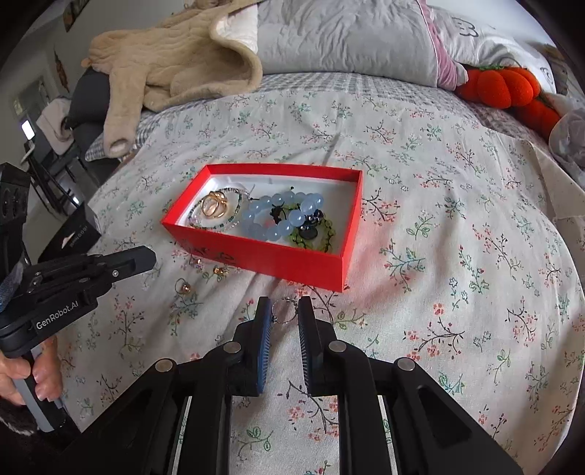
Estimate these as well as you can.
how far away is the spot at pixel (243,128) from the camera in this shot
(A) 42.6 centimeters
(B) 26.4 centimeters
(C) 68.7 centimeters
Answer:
A
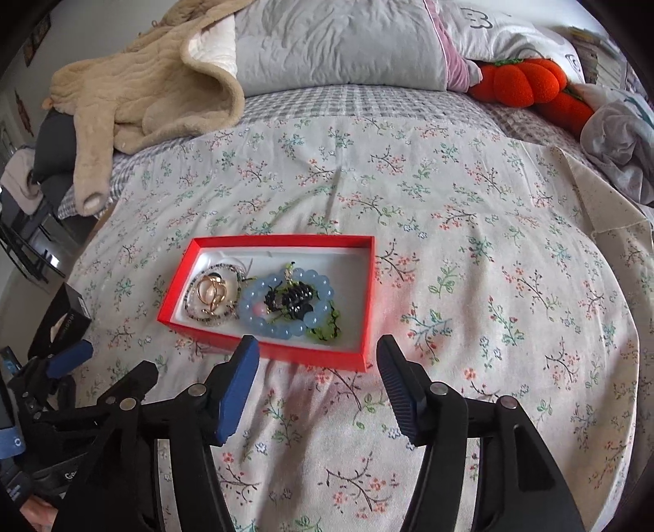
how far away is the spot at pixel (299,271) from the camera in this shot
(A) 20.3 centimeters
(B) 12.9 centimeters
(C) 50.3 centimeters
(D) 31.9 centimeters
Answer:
A
